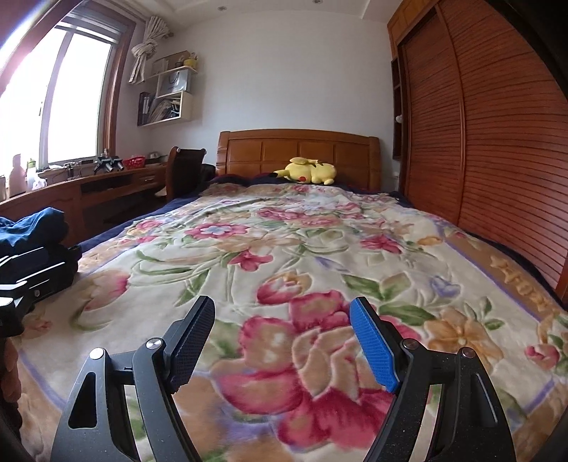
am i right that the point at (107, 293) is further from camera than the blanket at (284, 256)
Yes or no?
No

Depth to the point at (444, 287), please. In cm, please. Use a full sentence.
In this image, the depth of the point at (444, 287) is roughly 36.3 centimeters.

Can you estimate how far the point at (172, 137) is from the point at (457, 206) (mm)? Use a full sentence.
The direct distance between the point at (457, 206) and the point at (172, 137) works out to 2390 millimeters.

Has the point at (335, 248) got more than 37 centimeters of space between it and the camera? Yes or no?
Yes

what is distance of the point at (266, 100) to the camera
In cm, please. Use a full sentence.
Seen from the camera, the point at (266, 100) lies at a depth of 166.7 centimeters.

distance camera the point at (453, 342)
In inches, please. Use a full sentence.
In camera coordinates, the point at (453, 342) has a depth of 8.7 inches.

